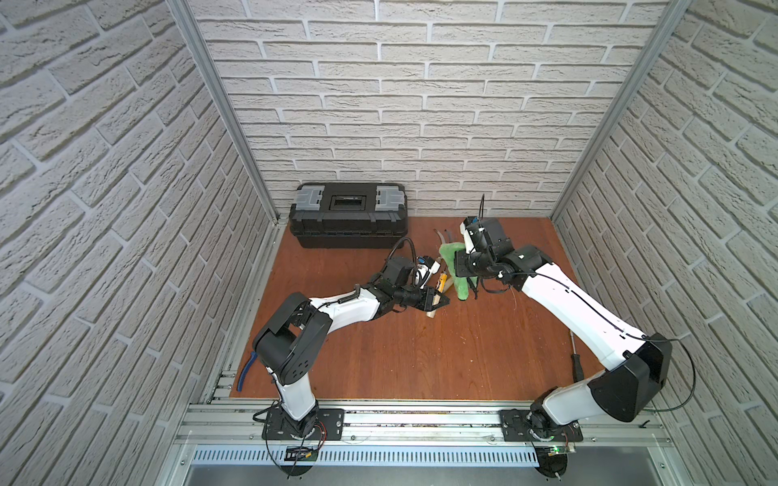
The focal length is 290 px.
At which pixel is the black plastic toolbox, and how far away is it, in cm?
(322, 215), 99.6 cm
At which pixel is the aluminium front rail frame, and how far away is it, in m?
(375, 433), 0.745 m
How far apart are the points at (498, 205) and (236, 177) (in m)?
1.00
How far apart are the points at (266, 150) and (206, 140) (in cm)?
22.2
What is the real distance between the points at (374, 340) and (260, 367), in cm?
33.4
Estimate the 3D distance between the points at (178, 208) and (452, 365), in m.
0.84
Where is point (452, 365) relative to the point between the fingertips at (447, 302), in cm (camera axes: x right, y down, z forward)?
1.5, 18.6, 1.5
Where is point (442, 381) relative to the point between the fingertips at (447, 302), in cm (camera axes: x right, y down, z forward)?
-1.7, 22.1, -1.1
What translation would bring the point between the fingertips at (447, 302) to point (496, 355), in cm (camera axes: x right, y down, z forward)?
15.1, 16.5, 3.4
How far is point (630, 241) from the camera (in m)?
0.86
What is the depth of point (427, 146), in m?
1.03
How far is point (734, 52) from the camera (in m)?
0.59
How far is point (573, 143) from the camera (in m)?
1.02
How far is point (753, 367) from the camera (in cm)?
56.0
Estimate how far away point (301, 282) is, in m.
1.03
